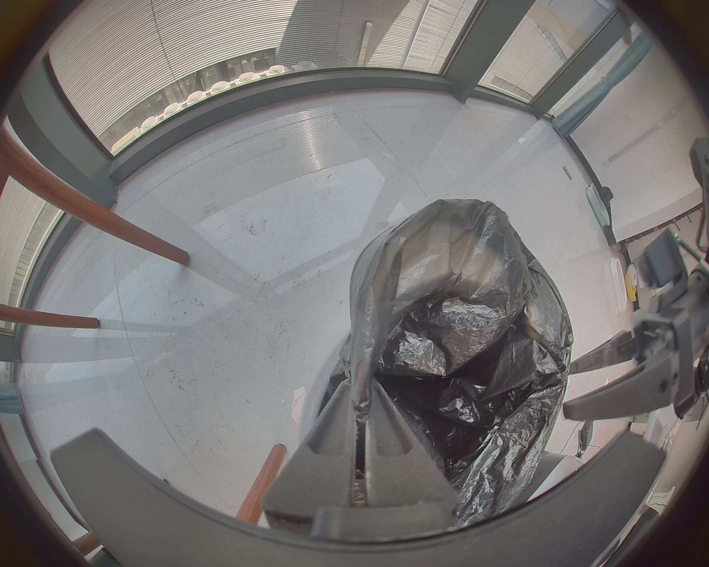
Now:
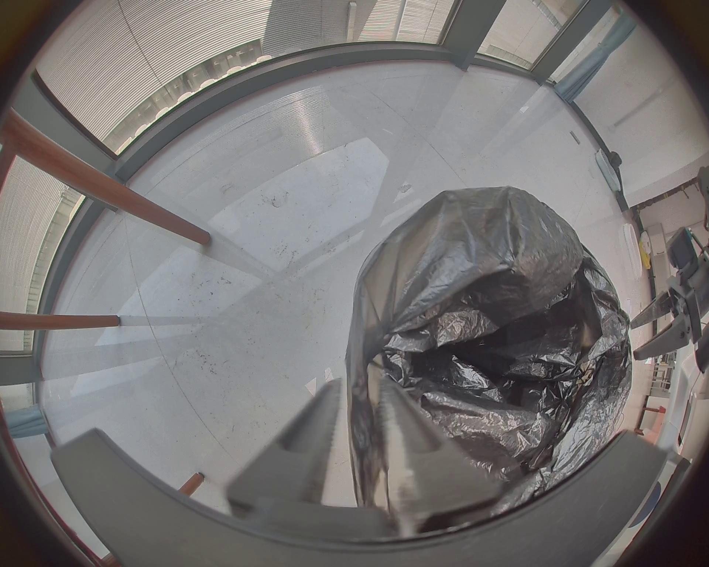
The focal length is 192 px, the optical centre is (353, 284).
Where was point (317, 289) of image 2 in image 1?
[284, 321]
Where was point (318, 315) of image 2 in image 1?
[283, 346]
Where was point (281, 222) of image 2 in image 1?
[256, 251]
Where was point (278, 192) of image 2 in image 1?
[257, 220]
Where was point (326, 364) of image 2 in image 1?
[286, 394]
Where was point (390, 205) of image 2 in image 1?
[364, 242]
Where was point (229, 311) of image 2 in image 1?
[200, 332]
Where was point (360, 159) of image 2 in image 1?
[341, 192]
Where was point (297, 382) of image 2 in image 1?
[259, 407]
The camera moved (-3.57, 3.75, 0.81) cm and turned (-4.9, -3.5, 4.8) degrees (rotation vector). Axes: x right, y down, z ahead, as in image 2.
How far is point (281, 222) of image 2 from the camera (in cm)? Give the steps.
Match in image 1: (256, 251)
Lens distortion: too large to triangulate
Depth by eye ≈ 33.8 cm
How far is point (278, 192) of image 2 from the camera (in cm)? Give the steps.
Match in image 1: (257, 220)
Lens distortion: too large to triangulate
Depth by eye ≈ 34.3 cm
